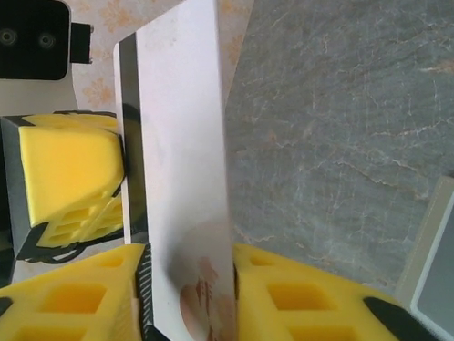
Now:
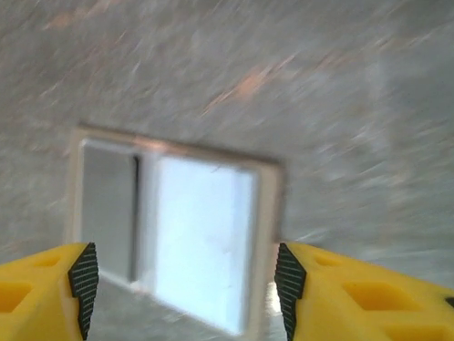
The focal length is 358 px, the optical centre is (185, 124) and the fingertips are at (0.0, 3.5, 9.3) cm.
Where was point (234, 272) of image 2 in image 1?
out of view
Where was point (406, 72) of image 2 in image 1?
out of view
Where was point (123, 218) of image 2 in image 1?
out of view
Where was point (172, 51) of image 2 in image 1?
out of view
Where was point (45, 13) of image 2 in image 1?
[430, 55]
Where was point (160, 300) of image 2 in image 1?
out of view
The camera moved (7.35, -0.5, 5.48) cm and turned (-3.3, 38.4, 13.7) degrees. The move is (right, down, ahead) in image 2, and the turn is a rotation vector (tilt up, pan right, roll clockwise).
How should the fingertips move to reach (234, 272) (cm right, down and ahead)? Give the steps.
Match in image 1: out of view, so can't triangulate
Depth ≈ 19.8 cm
Right of the camera = (x − centre x) × depth / focal length = (234 − 185) × 19.8 / 358 = 2.7 cm
Down from the camera = (y − centre y) × depth / focal length = (272 − 124) × 19.8 / 358 = 8.2 cm
Offset = (right, down, depth) − fingertips = (2.7, 8.2, 19.8) − (0.0, 3.5, 9.3) = (2.7, 4.7, 10.5) cm
Between the fingers? no
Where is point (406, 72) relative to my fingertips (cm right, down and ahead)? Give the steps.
Match in image 1: out of view, so can't triangulate
Depth ≈ 15.6 cm
Right of the camera ≈ 9.8 cm
Down from the camera ≈ -2.3 cm
Offset = (right, down, depth) − fingertips = (9.8, -2.3, 15.6) − (0.0, 3.5, 9.3) = (9.8, -5.8, 6.3) cm
Between the fingers? no
